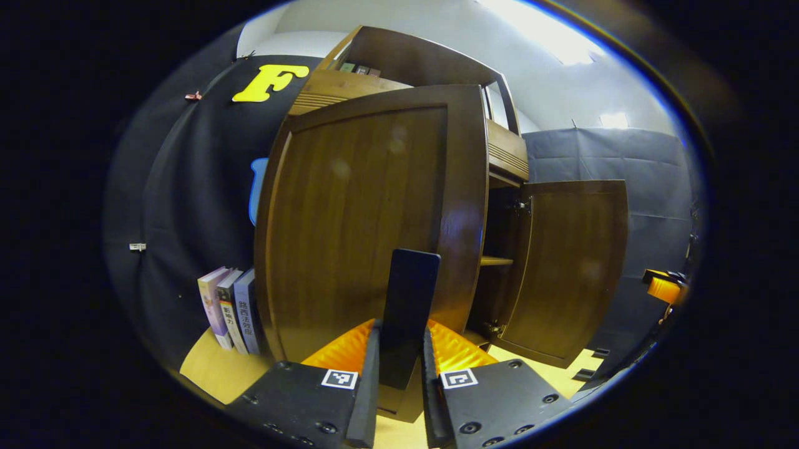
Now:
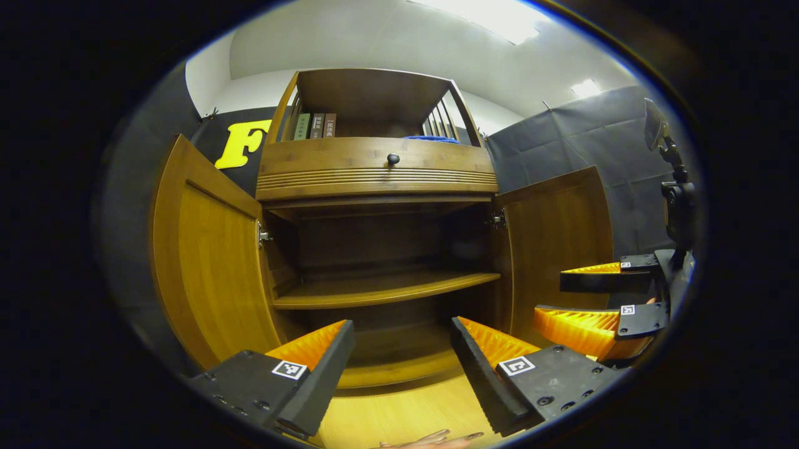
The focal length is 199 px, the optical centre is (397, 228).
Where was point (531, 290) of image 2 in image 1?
[540, 283]
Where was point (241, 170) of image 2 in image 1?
[259, 105]
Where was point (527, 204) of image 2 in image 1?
[555, 197]
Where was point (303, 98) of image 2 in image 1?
[350, 52]
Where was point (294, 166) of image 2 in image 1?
[346, 93]
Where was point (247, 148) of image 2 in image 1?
[272, 87]
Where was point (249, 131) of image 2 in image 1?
[280, 72]
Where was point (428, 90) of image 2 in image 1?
[479, 76]
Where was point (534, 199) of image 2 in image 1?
[562, 193]
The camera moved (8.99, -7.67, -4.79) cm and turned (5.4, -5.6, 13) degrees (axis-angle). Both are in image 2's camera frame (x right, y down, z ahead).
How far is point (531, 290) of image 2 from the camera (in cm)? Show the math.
Match in image 1: (540, 283)
Lens distortion: too large to triangulate
Estimated depth ~ 36.7 cm
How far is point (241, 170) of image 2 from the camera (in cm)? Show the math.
Match in image 1: (259, 105)
Lens distortion: too large to triangulate
Estimated depth ~ 64.6 cm
